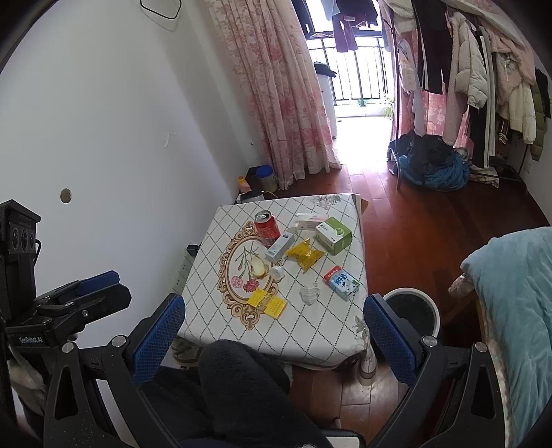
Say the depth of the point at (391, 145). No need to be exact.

137cm

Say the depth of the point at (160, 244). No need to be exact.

81cm

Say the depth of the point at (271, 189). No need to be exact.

159cm

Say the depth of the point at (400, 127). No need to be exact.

124cm

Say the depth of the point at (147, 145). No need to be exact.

73cm

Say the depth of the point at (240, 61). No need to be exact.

98cm

